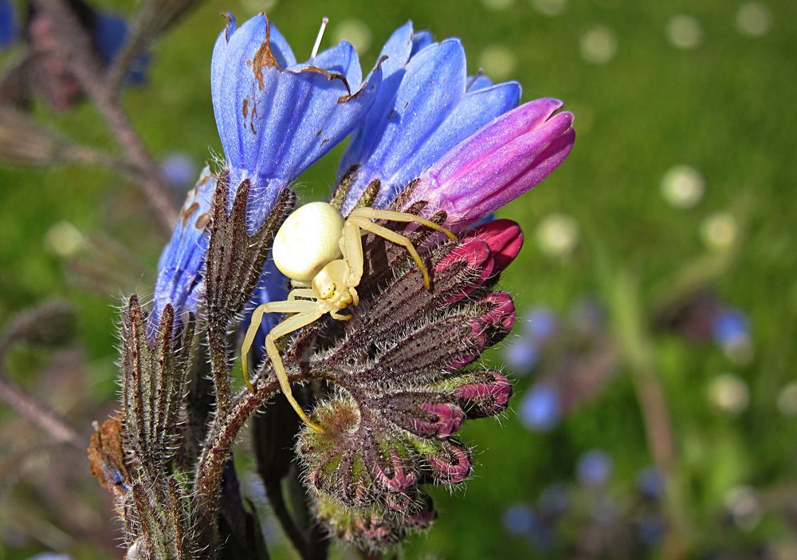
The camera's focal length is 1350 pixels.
[request] How long is the flower head seen at [408, 388] from one end to the other? Use meters. Number only.
[reply] 0.030
[request] how long is the magenta flower bud seen at [497, 163]
Use meters. Number only.
[reply] 0.014
[request] Give me the width of the flower head seen at [408, 388], please. Use meters. Number only.
[reply] 0.016
[request] What's the depth to the flower head seen at [408, 388]? Use meters. Number only.
[reply] 0.116
[request] Measure the pale yellow spider seen at [322, 274] to the flower head seen at [408, 388], straight line. Use meters. Number only.
[reply] 0.012
